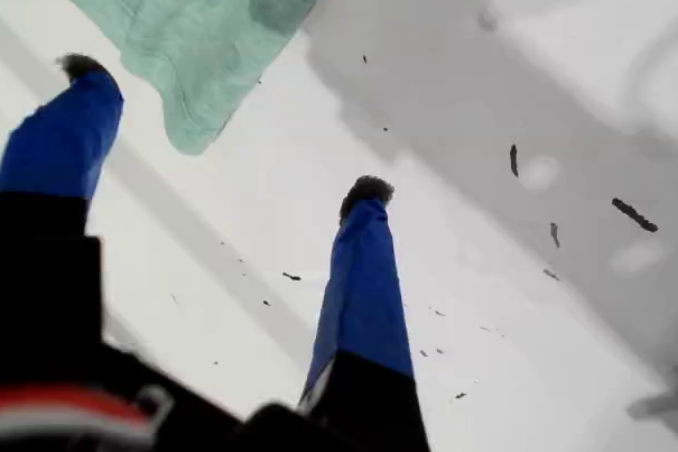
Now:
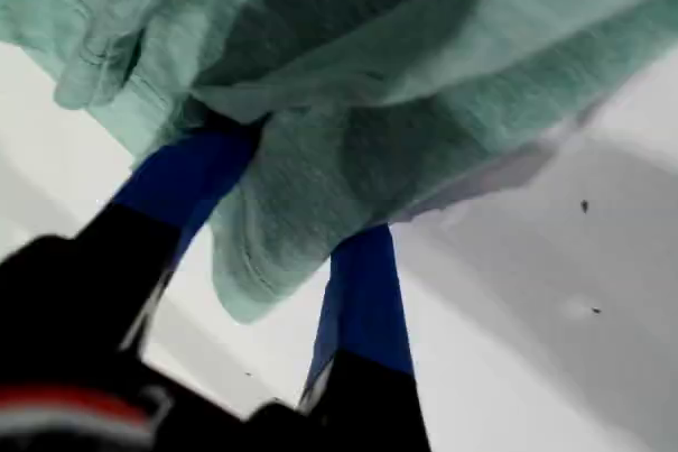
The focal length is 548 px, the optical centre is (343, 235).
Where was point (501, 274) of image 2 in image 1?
[366, 89]
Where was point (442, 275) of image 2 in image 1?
[337, 101]
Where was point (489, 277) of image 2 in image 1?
[361, 94]
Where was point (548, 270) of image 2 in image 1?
[388, 78]
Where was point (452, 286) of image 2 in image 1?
[344, 108]
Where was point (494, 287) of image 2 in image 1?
[364, 101]
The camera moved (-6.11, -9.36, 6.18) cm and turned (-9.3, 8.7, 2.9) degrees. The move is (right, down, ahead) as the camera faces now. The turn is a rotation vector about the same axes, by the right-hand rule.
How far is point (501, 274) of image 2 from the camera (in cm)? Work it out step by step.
Match in image 1: (366, 89)
Lens distortion: small
Corrected for the turn = (366, 89) rotated by (9.3, -8.7, -2.9) degrees = (271, -12)
Shift in y = -12 - 274 = -286 px
Pixels from centre = -12 - 235 = -247 px
Depth = (focal length * move down - pixels from centre * move ahead) / shift = (548 * (-9.36) - (-247) * 6.18) / (-286) = (-5129.28 - (-1526.46)) / (-286) = -3602.82 / (-286) = 12.6 cm
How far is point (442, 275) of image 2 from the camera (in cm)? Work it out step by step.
Match in image 1: (337, 101)
Lens distortion: small
Corrected for the turn = (337, 101) rotated by (9.3, -8.7, -2.9) degrees = (240, 2)
Shift in y = 2 - 275 = -273 px
Pixels from centre = 2 - 235 = -233 px
Depth = (focal length * move down - pixels from centre * move ahead) / shift = (548 * (-9.36) - (-233) * 6.18) / (-273) = (-5129.28 - (-1439.94)) / (-273) = -3689.34 / (-273) = 13.5 cm
